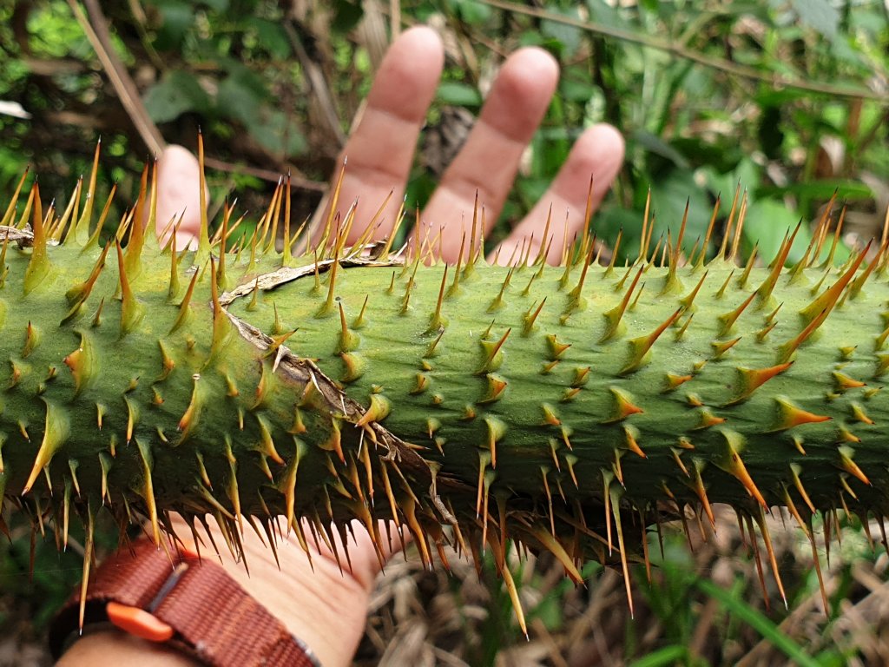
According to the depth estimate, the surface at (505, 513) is 9.8 inches from the camera.
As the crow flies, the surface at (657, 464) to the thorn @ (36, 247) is 5.6 inches.
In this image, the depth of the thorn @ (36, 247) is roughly 9.3 inches.
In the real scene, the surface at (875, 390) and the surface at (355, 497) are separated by 4.6 inches, point to point.
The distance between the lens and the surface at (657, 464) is 9.4 inches.
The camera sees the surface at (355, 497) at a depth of 9.6 inches.
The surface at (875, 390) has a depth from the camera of 9.1 inches.
